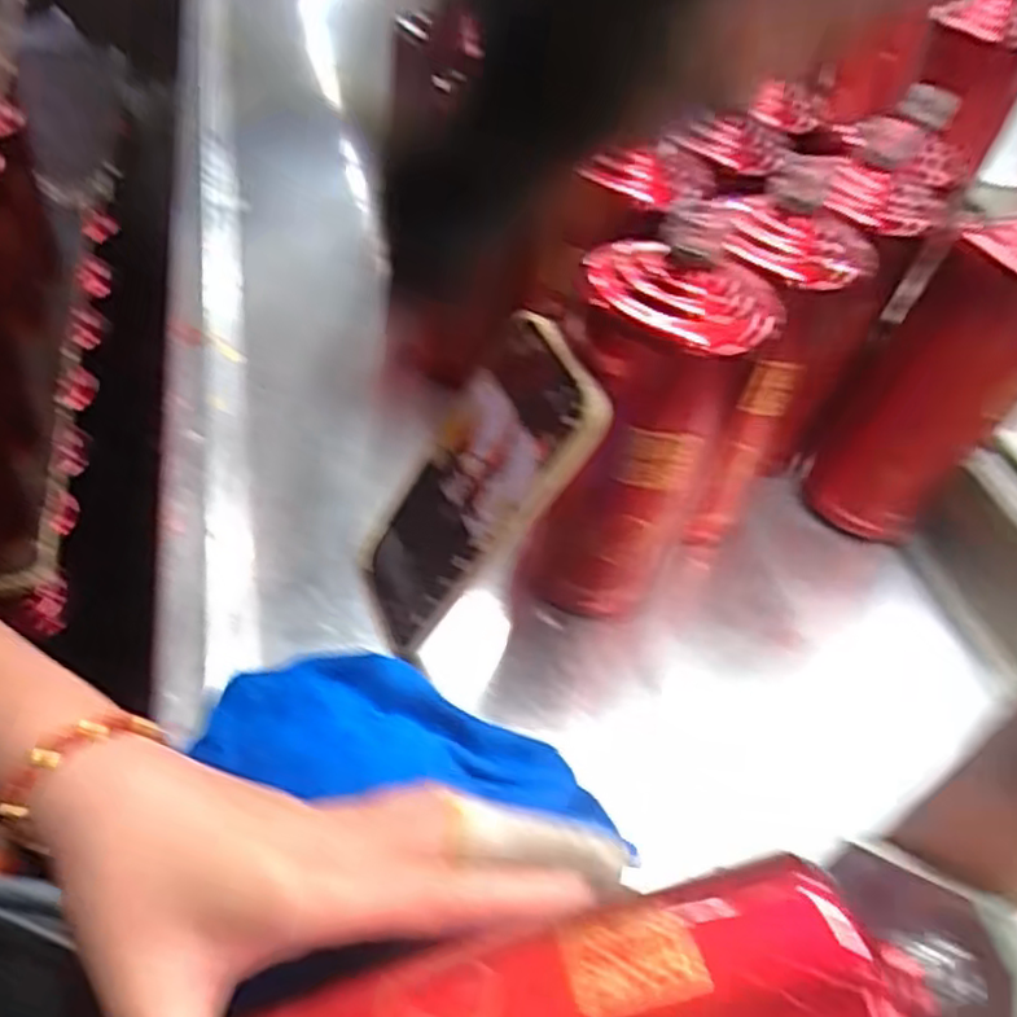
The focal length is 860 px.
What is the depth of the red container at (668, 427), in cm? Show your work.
Edges: (678, 244), (601, 617)
Real size ≈ 18.3 cm
Size in pixels = sqrt((678 - 601)^2 + (617 - 244)^2) = 381 px
Distance from the camera = focal length * real size / size in pixels = 860 * 18.3 / 381 = 41.3 cm
